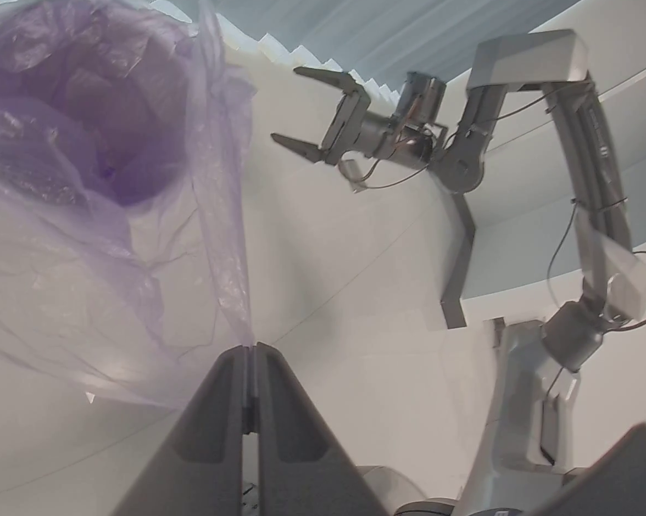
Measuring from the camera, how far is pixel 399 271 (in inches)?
40.95

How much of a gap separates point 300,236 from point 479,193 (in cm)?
180.2

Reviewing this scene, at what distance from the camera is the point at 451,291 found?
52.83 inches

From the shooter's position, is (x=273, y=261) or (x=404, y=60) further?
(x=404, y=60)

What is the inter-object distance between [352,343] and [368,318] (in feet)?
0.36

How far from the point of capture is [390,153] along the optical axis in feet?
1.15

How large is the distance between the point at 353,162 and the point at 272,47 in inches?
19.33

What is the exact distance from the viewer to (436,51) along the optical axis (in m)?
1.28

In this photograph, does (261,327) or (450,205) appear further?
(450,205)

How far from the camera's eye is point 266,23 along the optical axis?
640 millimetres

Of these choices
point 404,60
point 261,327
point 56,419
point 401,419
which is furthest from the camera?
point 404,60

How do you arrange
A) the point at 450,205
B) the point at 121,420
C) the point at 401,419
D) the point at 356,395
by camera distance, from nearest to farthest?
1. the point at 121,420
2. the point at 356,395
3. the point at 401,419
4. the point at 450,205

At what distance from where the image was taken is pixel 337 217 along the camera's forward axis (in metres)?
0.82

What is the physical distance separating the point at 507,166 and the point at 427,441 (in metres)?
1.72

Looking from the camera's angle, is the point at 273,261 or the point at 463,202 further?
the point at 463,202

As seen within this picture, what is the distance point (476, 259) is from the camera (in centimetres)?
161.2

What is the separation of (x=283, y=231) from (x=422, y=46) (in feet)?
4.08

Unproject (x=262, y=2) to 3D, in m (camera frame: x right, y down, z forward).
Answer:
(-0.122, -0.677, 0.565)

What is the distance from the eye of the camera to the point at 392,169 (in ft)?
4.16

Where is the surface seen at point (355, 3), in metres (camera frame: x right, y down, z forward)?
(0.158, -0.797, 0.716)

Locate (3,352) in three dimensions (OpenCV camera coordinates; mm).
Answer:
(-341, 132, 190)

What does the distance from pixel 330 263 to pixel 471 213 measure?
5.760 ft

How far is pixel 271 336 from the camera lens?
543 millimetres
